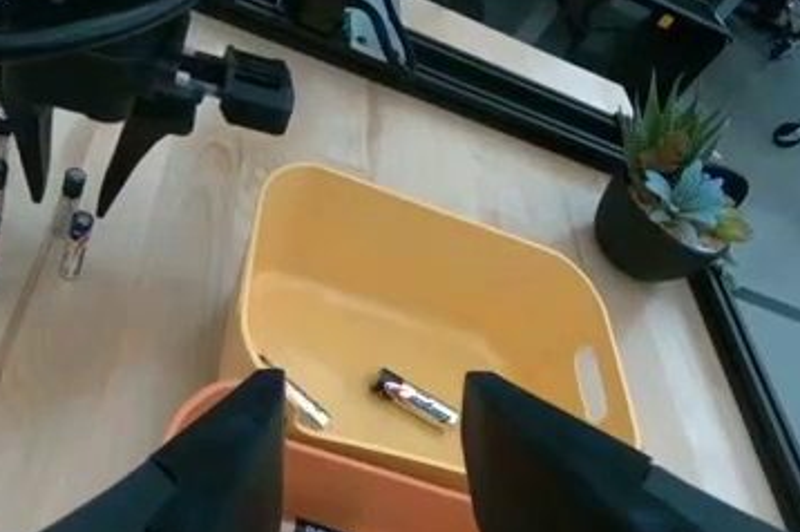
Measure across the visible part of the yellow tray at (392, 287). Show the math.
Actual size: about 21.0 cm
Edge pixels: (242, 281), (630, 410)
Size in the image = sqrt((630 - 242)^2 + (410 - 281)^2) = 409 px
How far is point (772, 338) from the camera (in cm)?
215.8
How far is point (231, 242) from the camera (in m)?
0.422
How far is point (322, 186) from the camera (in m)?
0.377
